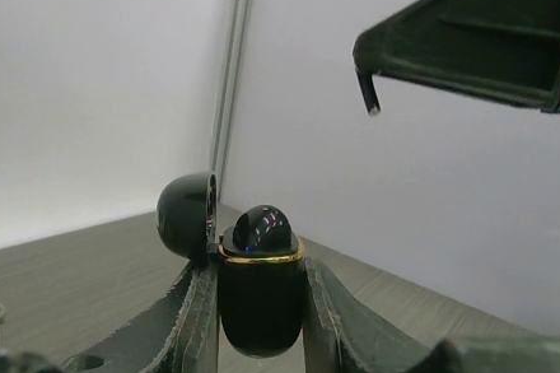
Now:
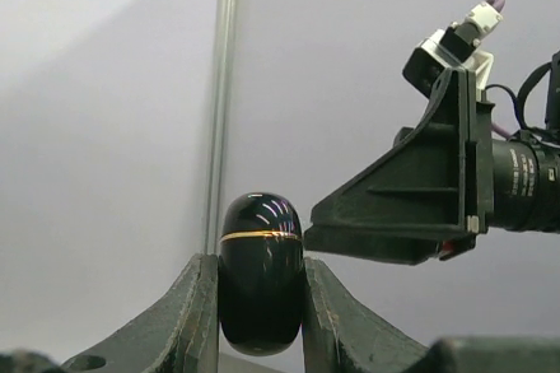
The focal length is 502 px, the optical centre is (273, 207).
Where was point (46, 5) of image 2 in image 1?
out of view
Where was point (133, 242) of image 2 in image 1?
[146, 84]
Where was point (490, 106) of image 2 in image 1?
moved
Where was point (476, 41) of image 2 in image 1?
out of view
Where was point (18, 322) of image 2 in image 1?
[25, 158]
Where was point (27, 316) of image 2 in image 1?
[34, 152]
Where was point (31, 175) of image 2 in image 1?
out of view
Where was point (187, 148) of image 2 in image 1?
out of view
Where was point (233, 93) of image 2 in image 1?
out of view
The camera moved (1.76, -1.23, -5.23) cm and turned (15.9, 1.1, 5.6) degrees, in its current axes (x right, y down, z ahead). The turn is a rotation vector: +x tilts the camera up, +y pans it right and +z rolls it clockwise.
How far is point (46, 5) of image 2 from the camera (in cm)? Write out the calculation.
Match in image 1: out of view, so can't triangulate
Depth ≈ 77.1 cm
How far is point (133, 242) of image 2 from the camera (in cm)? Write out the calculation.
Match in image 1: (146, 84)
Lens distortion: small
Corrected for the turn = (146, 84) rotated by (-15.9, -1.1, -5.6) degrees = (135, 238)
Parallax in y = 238 − 242 = -4 px, too small to triangulate
Depth ≈ 96.5 cm
